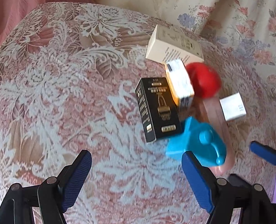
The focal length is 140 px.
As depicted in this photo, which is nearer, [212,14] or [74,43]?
[74,43]

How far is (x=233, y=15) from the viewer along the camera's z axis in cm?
38.3

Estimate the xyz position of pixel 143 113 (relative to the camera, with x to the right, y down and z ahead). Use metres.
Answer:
(0.007, 0.002, 0.188)

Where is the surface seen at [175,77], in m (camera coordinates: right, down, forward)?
(0.046, -0.042, 0.164)

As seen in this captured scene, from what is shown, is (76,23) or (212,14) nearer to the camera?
(76,23)

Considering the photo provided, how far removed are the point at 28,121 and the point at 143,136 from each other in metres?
0.171

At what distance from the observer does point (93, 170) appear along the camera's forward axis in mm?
165

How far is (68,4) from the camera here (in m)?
0.256

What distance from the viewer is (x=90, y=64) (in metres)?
0.214

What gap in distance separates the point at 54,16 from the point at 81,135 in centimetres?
29.1

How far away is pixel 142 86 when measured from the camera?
180mm

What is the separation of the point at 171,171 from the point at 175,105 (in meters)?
0.096

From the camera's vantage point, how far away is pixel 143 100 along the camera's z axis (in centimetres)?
18.3

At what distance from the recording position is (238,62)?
0.372 m

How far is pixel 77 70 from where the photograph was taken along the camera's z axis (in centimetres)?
20.4

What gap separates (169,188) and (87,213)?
0.121 metres

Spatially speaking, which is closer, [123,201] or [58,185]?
[58,185]

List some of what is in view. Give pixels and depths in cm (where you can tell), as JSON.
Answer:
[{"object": "red cap", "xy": [203, 79], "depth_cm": 17.6}, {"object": "lace-covered round table", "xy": [58, 93]}, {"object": "floral bedspread", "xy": [264, 24]}, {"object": "small white box", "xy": [232, 106], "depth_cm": 19.9}, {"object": "long white box", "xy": [173, 45], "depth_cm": 20.9}, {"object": "black box", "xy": [158, 108], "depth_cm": 17.4}]
